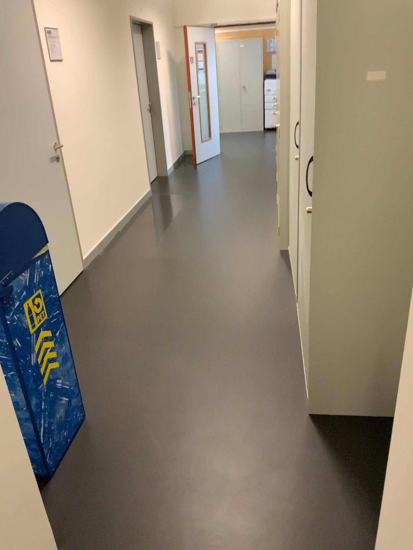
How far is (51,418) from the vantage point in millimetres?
1830

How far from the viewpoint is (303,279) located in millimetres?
1990

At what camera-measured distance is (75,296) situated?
3367 mm

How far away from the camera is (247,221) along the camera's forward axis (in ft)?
15.3

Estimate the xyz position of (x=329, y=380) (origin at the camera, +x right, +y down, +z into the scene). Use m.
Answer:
(0.55, 0.49, 2.02)

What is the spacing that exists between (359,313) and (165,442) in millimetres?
991

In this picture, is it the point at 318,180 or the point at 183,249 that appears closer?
the point at 318,180

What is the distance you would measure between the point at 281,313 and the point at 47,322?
1.60 metres

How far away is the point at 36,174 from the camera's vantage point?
3.01m

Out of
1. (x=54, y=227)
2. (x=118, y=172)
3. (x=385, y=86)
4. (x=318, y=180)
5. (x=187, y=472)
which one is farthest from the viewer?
(x=118, y=172)

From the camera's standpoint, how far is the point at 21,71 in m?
2.80

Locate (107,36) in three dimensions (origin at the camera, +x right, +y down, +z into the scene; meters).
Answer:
(-0.95, -2.25, 4.41)

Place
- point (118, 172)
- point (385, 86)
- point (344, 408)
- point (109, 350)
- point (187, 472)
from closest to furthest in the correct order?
point (385, 86) < point (187, 472) < point (344, 408) < point (109, 350) < point (118, 172)

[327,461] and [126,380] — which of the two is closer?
[327,461]

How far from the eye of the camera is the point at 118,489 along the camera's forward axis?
177 centimetres

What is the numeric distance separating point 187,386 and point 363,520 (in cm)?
102

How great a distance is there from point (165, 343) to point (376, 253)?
4.60 ft

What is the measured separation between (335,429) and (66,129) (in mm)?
2823

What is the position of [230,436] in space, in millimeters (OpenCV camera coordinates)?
(108, 732, 1997)

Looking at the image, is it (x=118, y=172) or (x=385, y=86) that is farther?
(x=118, y=172)

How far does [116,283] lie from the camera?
3.52 m

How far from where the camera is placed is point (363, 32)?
1.44 m

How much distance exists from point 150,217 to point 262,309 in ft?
7.76
